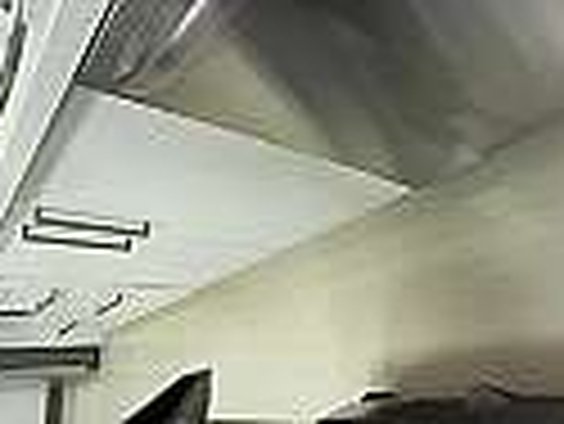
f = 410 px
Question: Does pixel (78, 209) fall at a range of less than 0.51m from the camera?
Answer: nope

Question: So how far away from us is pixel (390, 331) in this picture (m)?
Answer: 1.019m

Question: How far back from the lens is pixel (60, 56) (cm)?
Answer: 41.1cm

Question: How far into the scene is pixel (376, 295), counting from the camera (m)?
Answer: 1.067m

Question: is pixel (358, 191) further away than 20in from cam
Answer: yep

